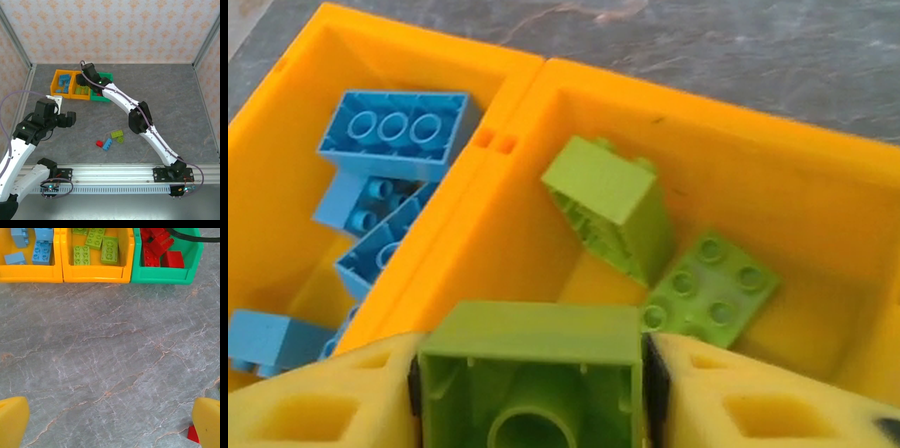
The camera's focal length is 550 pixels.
range to the lime green lego at pixel <533, 382> from gripper tips:
0.6 inches.
